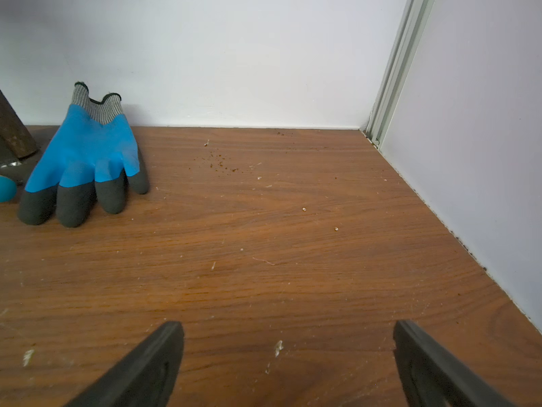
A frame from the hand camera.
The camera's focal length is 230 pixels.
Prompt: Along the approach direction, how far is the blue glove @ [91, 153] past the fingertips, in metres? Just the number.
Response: 0.222

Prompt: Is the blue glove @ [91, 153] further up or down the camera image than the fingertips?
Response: up

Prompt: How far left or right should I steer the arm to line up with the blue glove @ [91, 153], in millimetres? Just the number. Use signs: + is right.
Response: -242

